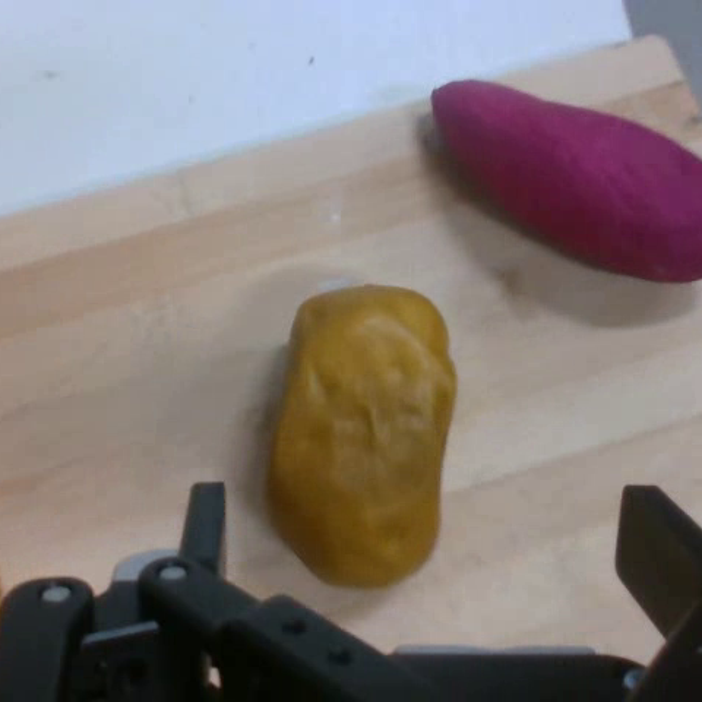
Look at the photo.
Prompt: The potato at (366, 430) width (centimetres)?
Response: 5.2 cm

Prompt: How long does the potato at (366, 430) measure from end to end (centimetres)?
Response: 9.5 cm

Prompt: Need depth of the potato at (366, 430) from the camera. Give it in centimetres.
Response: 26.2 cm

